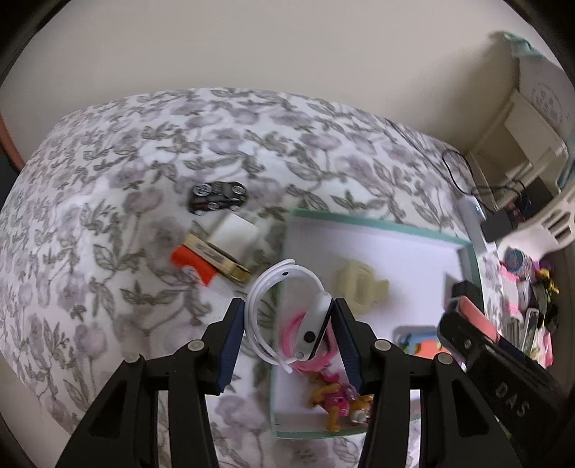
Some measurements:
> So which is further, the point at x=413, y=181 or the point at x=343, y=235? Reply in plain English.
That would be the point at x=413, y=181.
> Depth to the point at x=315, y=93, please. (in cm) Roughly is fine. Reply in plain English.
The camera is 40 cm from the point at x=315, y=93.
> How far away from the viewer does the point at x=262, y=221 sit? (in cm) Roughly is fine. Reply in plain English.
About 26 cm.
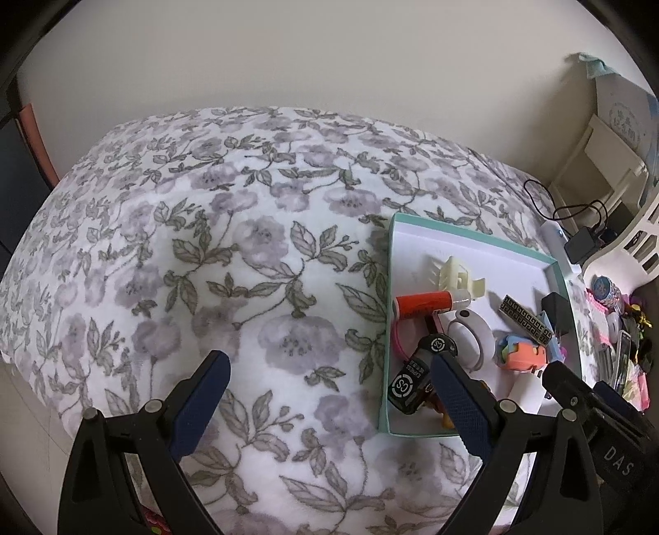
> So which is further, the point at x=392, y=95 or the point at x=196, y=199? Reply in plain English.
That would be the point at x=392, y=95.
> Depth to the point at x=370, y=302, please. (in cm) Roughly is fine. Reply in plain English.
The camera is 25 cm from the point at x=370, y=302.
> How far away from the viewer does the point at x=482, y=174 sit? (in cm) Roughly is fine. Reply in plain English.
About 40 cm.
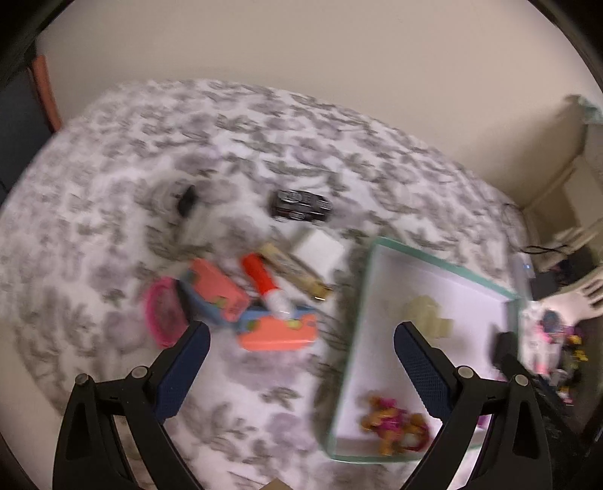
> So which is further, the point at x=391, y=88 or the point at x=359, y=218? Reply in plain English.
That would be the point at x=391, y=88.
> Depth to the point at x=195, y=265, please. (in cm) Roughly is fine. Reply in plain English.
The camera is 21 cm from the point at x=195, y=265.
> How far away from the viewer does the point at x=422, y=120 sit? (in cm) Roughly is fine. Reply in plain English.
About 39 cm.
